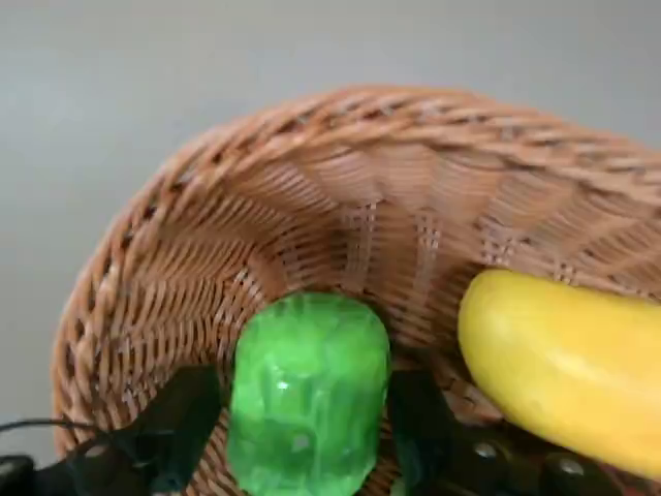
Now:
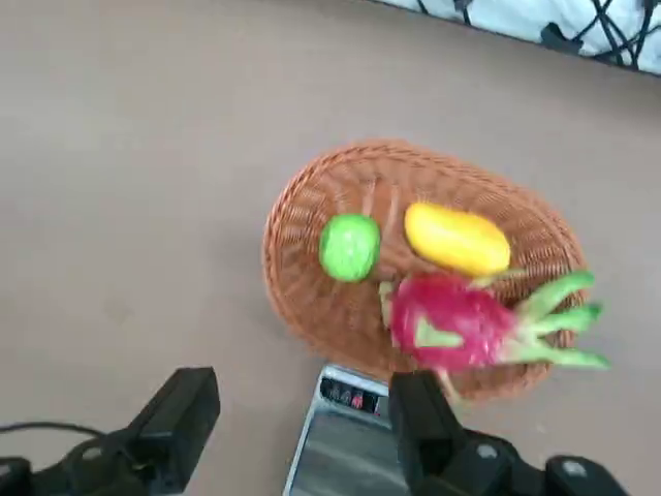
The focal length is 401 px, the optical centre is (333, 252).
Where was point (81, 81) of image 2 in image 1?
out of view
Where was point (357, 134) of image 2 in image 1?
[332, 84]
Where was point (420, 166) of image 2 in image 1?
[520, 168]
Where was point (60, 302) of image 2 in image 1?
out of view
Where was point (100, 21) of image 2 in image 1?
out of view
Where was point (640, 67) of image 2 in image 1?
out of view
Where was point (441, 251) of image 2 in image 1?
[577, 426]
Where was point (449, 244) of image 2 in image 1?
[608, 410]
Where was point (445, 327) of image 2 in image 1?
out of view
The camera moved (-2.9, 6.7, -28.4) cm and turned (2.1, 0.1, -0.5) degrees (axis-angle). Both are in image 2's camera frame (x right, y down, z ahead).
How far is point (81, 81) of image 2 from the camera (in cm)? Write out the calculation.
Same point in image 1: out of view, so can't triangulate
Depth ~ 50.0 cm
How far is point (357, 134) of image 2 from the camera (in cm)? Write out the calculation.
Same point in image 1: (332, 84)
Lens distortion: small
Corrected for the turn = (332, 84) rotated by (-2.1, -0.1, 0.5) degrees = (333, 101)
Parallax in y = 101 - 134 = -33 px
Pixels from centre = 101 - 252 = -151 px
Depth = (focal length * move down - pixels from centre * move ahead) / parallax = (401 * 6.7 - (-151) * (-28.4)) / (-33) = (2686.7 - 4288.4) / (-33) = -1601.7 / (-33) = 48.5 cm
